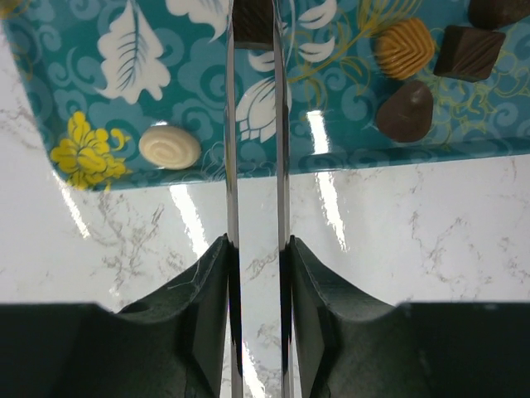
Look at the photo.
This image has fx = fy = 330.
Q: If the cream-white chocolate at (169, 147) slides left in the image, does the sideways gap between it and the dark brown chocolate at (253, 24) get smaller?
A: no
Q: If someone named the wrong side of the cream-white chocolate at (169, 147) for the dark brown chocolate at (253, 24) from the camera's view, which side would a correction say: right or left?
A: right
